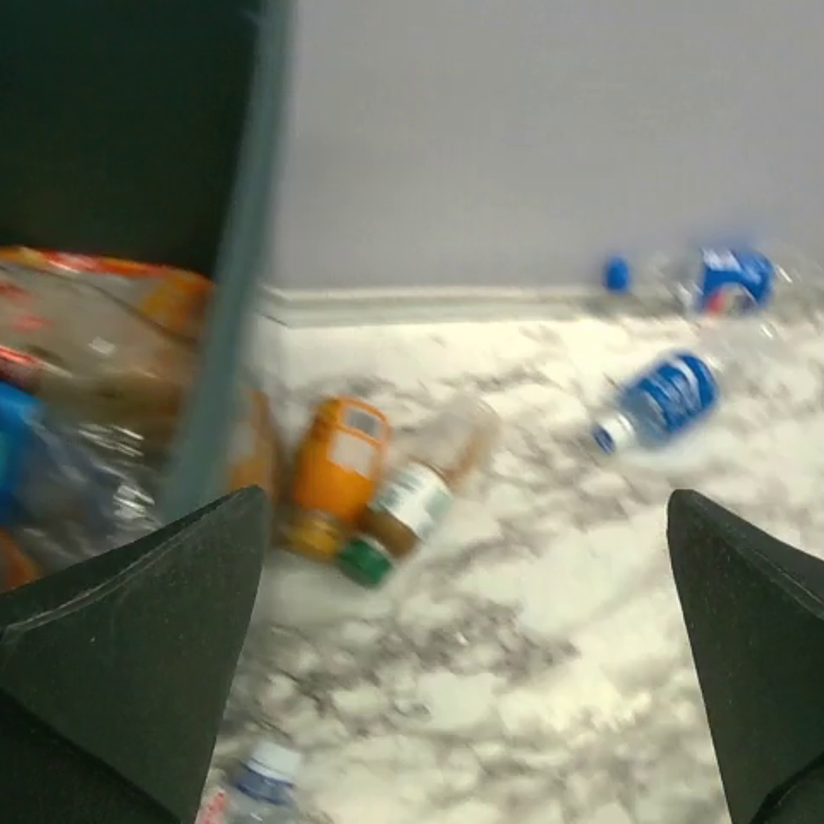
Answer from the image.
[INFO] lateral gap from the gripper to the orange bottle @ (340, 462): 108 mm to the left
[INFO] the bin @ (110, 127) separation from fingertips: 308 mm
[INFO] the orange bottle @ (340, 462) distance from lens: 497 mm
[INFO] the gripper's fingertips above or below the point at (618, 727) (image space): above
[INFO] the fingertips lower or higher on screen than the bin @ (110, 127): lower
